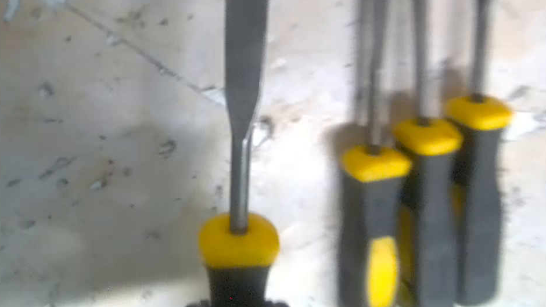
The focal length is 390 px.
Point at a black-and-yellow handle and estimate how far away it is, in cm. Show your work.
Position in the image: (480, 118)
Endpoints: (477, 99), (490, 299)
Size in pixels = sqrt((490 - 477)**2 + (299 - 99)**2) = 200 px
True size ~ 5.8 cm
Distance from the camera = focal length * true size / size in pixels = 390 * 5.8 / 200 = 11.3 cm
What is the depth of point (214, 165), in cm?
10.3
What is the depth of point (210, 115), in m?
0.099
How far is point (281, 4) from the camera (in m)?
0.096
